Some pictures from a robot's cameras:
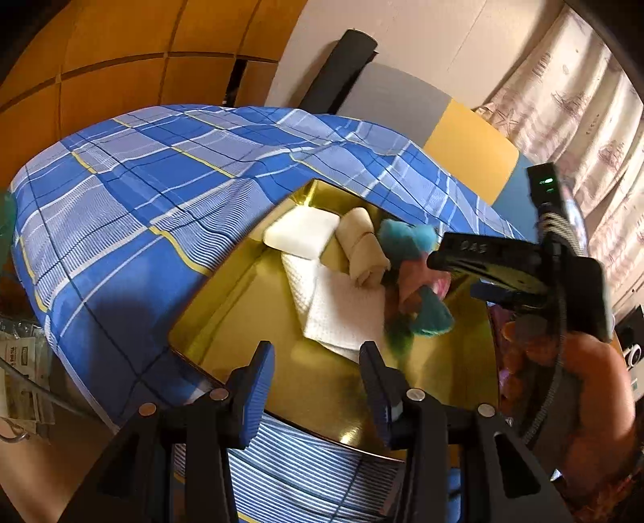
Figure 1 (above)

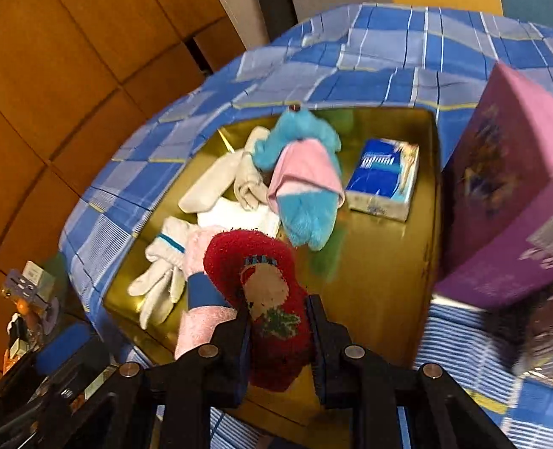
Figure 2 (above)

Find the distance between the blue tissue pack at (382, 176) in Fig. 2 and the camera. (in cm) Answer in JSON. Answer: {"value_cm": 20.0}
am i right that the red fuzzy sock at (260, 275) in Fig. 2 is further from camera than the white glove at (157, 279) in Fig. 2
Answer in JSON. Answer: {"value": false}
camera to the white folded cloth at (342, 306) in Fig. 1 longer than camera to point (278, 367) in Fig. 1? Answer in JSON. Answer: {"value": true}
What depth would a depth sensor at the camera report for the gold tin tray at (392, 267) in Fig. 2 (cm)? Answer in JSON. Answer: {"value_cm": 18.3}
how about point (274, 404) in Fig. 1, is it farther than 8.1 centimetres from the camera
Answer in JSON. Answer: {"value": true}
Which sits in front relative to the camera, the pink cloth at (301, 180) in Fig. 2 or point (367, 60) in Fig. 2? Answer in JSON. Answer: {"value": "pink cloth at (301, 180) in Fig. 2"}
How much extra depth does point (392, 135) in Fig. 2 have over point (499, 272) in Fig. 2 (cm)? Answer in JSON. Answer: {"value_cm": 14.7}
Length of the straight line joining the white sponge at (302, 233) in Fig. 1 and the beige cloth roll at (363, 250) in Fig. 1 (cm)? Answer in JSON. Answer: {"value_cm": 6.4}
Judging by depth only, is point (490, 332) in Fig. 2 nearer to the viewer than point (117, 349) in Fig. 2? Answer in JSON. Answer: {"value": true}
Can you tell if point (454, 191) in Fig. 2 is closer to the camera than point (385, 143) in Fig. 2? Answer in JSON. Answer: {"value": true}
